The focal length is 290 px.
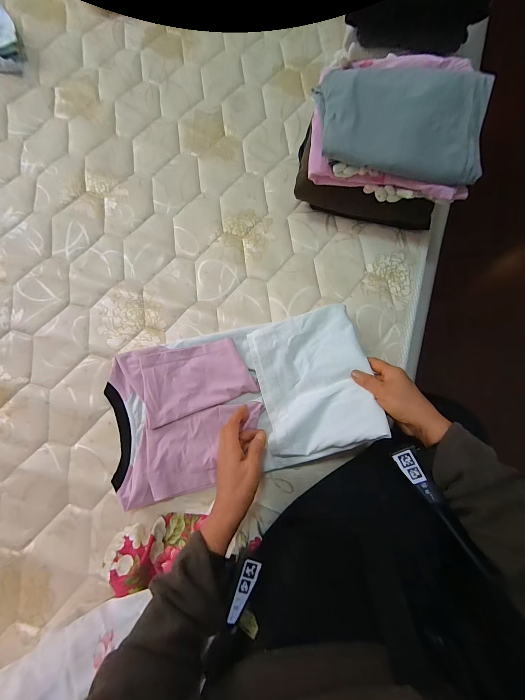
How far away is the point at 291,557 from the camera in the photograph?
36.5 cm

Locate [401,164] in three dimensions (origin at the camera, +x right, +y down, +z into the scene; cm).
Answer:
(21.0, -28.0, 43.7)

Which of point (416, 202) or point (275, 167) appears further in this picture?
point (275, 167)

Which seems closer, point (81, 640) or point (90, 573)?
point (81, 640)

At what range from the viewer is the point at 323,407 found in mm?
426

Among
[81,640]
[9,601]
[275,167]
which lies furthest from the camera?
[275,167]

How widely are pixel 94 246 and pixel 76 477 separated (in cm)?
40.8

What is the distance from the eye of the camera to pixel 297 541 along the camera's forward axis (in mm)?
384

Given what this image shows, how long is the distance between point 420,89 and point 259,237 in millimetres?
327

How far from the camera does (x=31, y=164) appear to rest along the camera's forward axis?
0.581 meters

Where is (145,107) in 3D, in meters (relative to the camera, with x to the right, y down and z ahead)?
(-0.250, -0.517, 0.617)

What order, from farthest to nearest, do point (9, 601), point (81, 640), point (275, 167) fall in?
point (275, 167) → point (9, 601) → point (81, 640)

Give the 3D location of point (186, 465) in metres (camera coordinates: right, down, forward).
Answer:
(-0.117, 0.177, 0.445)

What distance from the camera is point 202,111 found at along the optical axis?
618mm

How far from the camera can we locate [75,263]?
538mm

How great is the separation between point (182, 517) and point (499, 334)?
3.543 ft

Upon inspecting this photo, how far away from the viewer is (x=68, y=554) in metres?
0.426

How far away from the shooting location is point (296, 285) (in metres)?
0.542

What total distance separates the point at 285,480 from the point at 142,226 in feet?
1.749

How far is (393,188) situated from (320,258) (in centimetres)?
15.8

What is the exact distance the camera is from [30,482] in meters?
0.444

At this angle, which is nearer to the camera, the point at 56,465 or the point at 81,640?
the point at 81,640

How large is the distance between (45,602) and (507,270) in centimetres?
155.3
